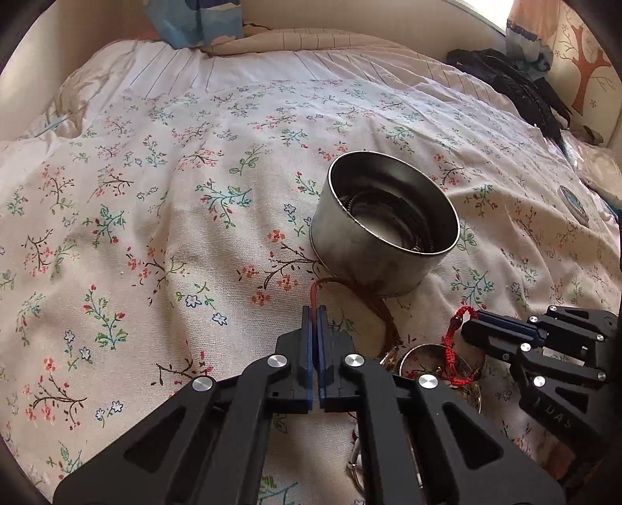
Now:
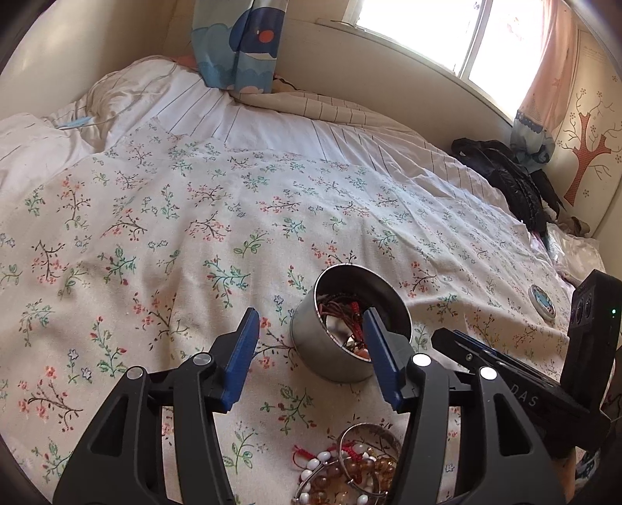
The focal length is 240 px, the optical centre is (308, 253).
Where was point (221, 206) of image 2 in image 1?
[210, 136]
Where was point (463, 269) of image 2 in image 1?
[490, 162]
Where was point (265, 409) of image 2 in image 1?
hidden
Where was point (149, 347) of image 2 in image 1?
[148, 302]
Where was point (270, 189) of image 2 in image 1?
[261, 111]
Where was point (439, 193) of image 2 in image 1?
[444, 98]
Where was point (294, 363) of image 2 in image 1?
[322, 278]
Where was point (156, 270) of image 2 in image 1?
[147, 217]
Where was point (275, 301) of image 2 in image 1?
[285, 210]
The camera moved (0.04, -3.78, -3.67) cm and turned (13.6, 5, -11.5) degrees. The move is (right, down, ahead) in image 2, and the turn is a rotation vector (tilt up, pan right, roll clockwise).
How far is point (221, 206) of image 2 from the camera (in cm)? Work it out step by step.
Same point in image 1: (210, 136)
Lens distortion: too large to triangulate
Estimated depth ≈ 28.5 cm
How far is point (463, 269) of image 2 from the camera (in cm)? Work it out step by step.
Same point in image 1: (490, 162)
Lens distortion: too large to triangulate
Estimated depth ≈ 30.9 cm
